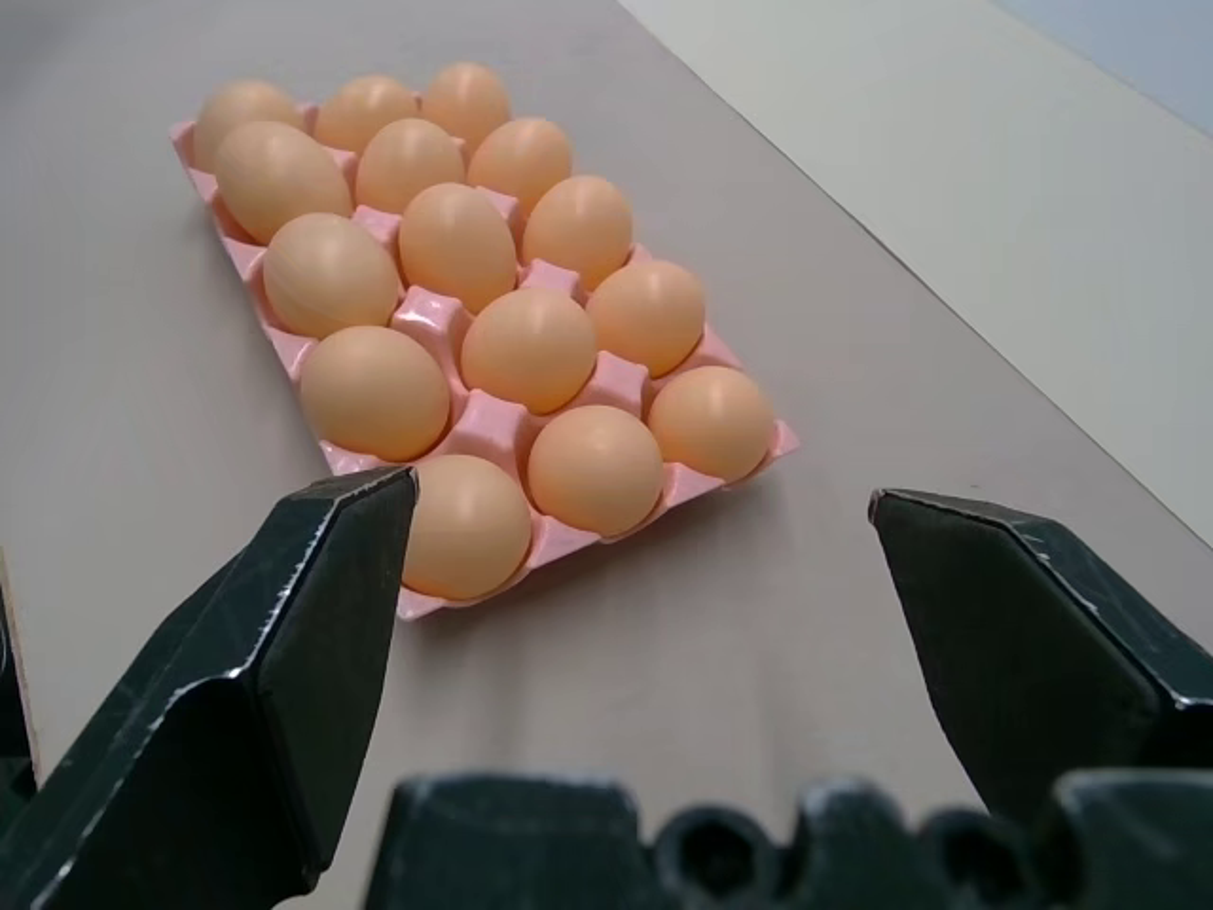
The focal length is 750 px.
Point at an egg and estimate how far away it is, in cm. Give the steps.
Pixel: (469, 535)
Opposite edges: (460, 598), (480, 459)
Size in pixels = √((480 − 460)² + (598 − 459)²) = 140 px
Physical size ≈ 3.7 cm
Distance from the camera = focal length × physical size ÷ size in pixels = 750 × 3.7 ÷ 140 = 19.8 cm
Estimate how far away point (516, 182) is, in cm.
29.1
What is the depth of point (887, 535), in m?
0.100
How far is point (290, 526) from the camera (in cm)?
7.1
